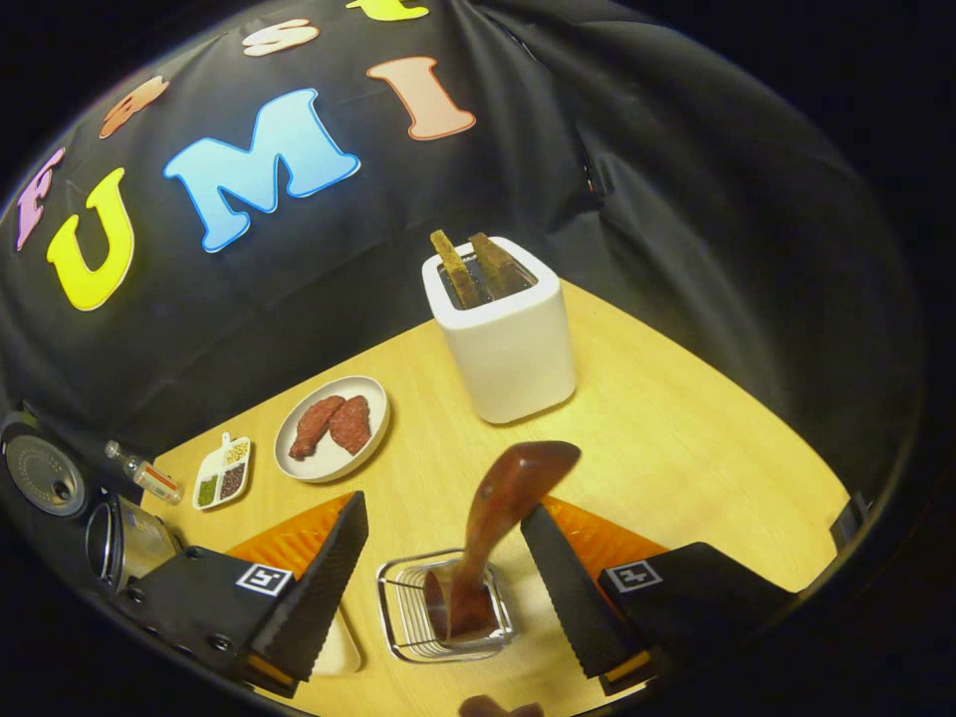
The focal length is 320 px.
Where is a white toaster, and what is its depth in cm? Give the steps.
Location: (508, 339)
Opposite edges: (448, 346), (565, 308)
Size in the image = √((565 − 448)² + (346 − 308)²) = 123 px
True size ≈ 11.3 cm
Depth = focal length × true size ÷ size in the image = 320 × 11.3 ÷ 123 = 29.4 cm
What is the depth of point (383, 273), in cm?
63.5
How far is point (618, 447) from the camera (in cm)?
27.5
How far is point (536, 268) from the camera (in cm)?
28.9
